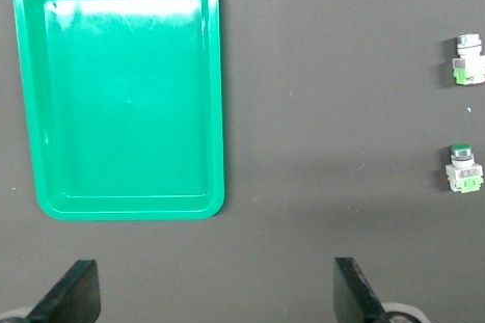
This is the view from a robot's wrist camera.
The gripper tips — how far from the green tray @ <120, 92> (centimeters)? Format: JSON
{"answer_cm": 44.1}
